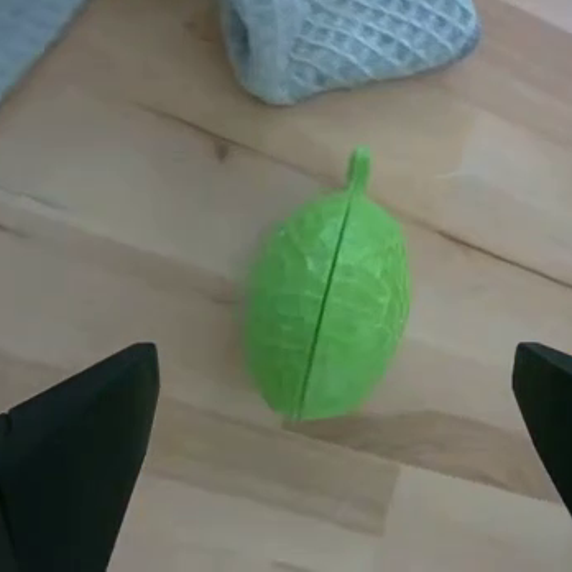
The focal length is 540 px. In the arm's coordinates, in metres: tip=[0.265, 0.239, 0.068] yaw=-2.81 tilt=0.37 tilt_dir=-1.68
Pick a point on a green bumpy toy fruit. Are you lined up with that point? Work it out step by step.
Green bumpy toy fruit: at (327, 309)
Where the gripper would land: (320, 341)
Offset right in the image: about 0.002 m
Offset up in the image: about 0.008 m
Image right, in the arm's axes = (cos(yaw), sin(yaw)) = (cos(-2.81), sin(-2.81)) = (-0.946, -0.326)
Image up, in the arm's axes = (-sin(yaw), cos(yaw)) = (0.326, -0.946)
Move = offset right * image right + offset up * image up = 0.002 * (-0.946, -0.326) + 0.008 * (0.326, -0.946) = (0.001, -0.008) m
Target = tip + move = (0.265, 0.239) + (0.001, -0.008) = (0.266, 0.231) m
Distance to move = sqrt(0.001^2 + (-0.008)^2) = 0.008 m
Lined up (within 0.02 m)? 0.008 < 0.02, so yes
